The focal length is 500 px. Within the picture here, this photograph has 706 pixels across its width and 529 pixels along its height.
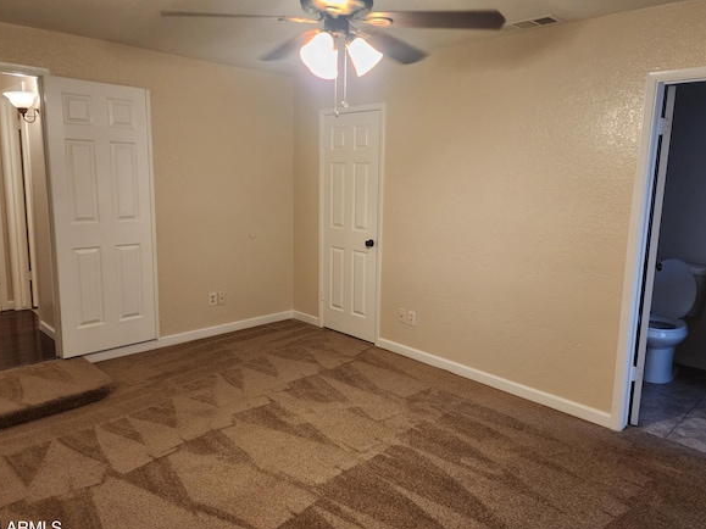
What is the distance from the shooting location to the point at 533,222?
3331 millimetres

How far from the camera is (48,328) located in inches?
174

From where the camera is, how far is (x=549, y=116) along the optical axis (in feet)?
10.5

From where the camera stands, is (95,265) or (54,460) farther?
(95,265)

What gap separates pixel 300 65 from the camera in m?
4.34

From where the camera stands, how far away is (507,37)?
10.9 feet

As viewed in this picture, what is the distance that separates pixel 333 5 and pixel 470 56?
6.23 feet

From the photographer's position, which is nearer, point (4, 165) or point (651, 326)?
point (651, 326)

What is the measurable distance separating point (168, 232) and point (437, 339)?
2.44m

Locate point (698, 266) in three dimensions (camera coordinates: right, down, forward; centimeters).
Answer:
(283, 1, 406)

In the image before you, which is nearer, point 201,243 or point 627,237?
point 627,237

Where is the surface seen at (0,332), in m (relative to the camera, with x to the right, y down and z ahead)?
(-3.22, 0.62, 4.54)

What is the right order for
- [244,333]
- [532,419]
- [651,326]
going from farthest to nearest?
[244,333] > [651,326] > [532,419]

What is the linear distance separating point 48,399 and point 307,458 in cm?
175

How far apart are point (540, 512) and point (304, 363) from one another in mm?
2176

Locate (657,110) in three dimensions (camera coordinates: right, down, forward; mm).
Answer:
(1720, -871, 2792)

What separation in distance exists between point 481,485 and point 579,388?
3.79ft

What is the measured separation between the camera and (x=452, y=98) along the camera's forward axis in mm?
3675

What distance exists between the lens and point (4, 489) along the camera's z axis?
2.38 m

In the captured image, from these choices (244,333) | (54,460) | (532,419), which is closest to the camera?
(54,460)

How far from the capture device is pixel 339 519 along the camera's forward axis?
87.0 inches

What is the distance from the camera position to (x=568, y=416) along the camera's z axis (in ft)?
10.6

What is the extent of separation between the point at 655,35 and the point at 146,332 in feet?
13.7
